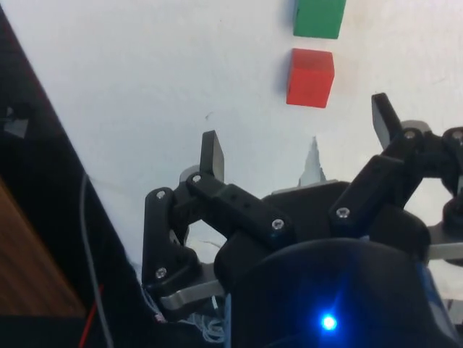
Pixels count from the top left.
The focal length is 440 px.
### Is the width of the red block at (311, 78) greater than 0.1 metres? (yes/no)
no

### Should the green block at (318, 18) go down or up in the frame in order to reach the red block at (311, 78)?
down

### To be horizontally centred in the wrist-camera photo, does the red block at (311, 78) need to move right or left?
left

